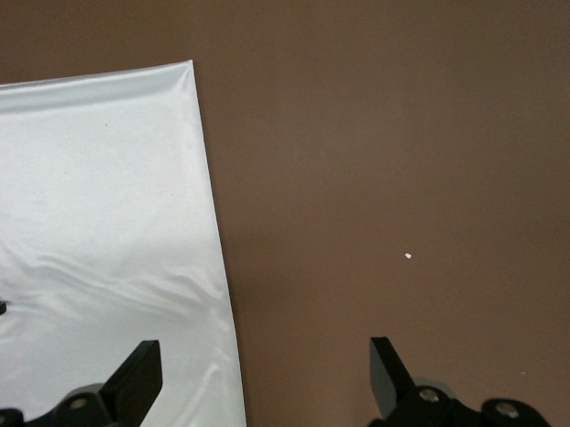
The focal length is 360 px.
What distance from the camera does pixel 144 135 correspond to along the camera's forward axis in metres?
0.558

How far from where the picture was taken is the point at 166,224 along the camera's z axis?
22.44 inches

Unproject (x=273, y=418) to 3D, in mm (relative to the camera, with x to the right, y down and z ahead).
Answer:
(-20, 351, 602)

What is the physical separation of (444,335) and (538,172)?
0.313 m

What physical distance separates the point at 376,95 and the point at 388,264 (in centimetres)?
27.3

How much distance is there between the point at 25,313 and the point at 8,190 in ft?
0.661

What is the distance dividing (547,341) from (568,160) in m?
0.309

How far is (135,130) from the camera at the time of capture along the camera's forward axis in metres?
0.557

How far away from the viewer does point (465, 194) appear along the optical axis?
57.5 centimetres

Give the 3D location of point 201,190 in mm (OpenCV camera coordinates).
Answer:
(-133, -37, 566)

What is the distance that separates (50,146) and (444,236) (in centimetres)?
64.8

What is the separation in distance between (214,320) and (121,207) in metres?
0.236

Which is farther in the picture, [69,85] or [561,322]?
[561,322]

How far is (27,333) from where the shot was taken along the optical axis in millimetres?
580

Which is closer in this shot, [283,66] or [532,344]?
[283,66]

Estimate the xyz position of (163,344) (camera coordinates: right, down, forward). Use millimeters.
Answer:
(-201, 216, 585)

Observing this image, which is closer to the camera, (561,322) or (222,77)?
(222,77)

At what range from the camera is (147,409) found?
13.5 centimetres

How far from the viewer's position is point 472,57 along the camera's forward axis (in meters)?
0.557

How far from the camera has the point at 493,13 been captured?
0.552 metres

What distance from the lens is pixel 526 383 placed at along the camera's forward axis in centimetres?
60.5
